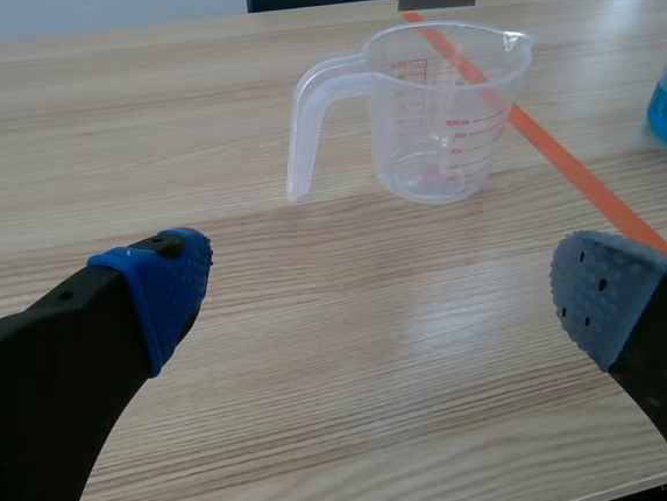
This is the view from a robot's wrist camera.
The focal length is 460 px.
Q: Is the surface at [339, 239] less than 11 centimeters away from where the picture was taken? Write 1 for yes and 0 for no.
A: 0
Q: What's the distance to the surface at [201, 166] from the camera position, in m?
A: 0.338 meters
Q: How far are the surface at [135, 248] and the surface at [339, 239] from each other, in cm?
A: 19.0 centimeters
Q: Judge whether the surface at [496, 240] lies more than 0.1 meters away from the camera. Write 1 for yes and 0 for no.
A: 1
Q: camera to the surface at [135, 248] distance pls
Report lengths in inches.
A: 3.6 inches
